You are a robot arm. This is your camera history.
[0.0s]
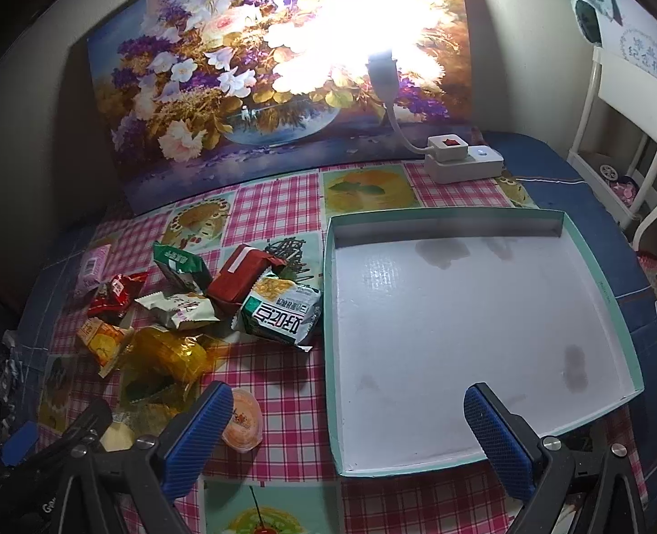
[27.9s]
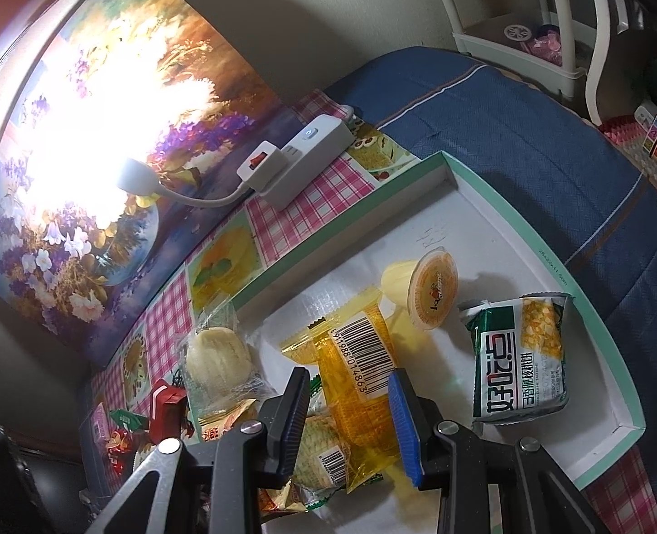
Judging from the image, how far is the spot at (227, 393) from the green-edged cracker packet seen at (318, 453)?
3.2 in.
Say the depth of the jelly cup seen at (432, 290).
5.8 in.
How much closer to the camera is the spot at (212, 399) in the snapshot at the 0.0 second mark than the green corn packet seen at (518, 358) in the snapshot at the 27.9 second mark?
0.8 in.
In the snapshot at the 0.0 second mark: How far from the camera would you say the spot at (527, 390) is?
6.7 in.
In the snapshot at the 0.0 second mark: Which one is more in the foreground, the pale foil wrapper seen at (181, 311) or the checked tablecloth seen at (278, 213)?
The pale foil wrapper.
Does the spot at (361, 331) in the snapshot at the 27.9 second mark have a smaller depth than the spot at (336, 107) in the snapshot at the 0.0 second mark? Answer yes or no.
Yes.
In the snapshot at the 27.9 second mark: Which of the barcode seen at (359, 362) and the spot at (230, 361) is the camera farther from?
The spot at (230, 361).
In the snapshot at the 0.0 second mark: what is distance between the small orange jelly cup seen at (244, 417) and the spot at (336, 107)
15.1 in.
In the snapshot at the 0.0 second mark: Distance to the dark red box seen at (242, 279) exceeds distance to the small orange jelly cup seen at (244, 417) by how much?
2.9 in.
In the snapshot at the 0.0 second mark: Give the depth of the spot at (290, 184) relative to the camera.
15.1 in.
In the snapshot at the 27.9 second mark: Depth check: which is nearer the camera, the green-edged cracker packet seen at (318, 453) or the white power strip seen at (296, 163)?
The green-edged cracker packet.
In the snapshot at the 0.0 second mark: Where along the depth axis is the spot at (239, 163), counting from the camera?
15.5 in.
